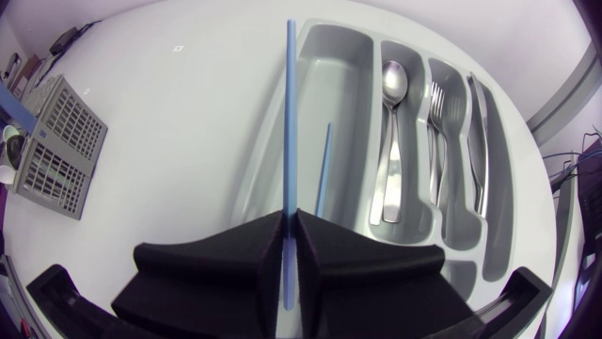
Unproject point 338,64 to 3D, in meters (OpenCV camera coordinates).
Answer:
(0.061, -0.125, 0.262)

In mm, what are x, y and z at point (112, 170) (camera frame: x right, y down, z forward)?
(-225, 15, 197)

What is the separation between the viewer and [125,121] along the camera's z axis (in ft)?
0.748

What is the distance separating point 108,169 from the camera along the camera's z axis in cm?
19.8

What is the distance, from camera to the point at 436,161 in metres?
0.202

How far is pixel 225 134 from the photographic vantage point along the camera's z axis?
21.9 cm

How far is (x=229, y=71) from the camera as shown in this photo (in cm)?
26.2

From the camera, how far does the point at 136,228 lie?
0.562 ft

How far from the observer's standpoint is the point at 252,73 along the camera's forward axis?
0.258 metres

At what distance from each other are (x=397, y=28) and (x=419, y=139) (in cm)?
28.9

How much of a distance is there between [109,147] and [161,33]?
0.886 ft

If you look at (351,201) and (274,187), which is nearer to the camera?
(351,201)

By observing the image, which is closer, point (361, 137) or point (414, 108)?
point (361, 137)

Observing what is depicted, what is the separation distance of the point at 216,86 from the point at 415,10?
0.479m

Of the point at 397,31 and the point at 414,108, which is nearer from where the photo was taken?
the point at 414,108

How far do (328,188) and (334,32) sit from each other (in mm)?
186

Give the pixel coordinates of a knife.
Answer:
[477, 140]

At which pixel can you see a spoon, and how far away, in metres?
(392, 85), 0.228 metres

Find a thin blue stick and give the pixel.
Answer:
[290,113]

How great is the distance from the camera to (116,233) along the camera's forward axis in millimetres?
166

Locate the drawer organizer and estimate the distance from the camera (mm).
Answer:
(348, 113), 229 mm
